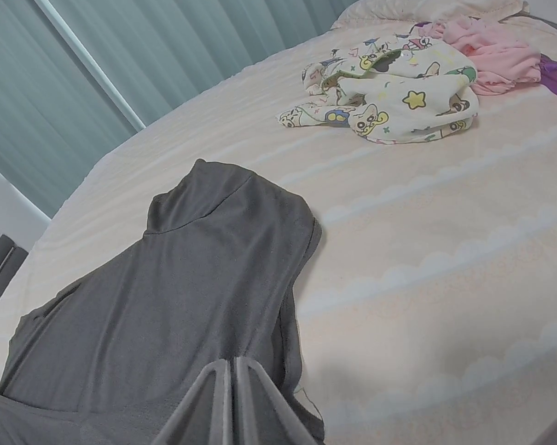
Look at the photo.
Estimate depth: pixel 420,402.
Approximately 4 in.

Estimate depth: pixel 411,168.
Approximately 9 in.

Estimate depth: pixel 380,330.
Approximately 6 in.

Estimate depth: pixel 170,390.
Approximately 6 in.

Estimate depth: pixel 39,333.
Approximately 10 in.

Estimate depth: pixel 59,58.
Approximately 37 in.

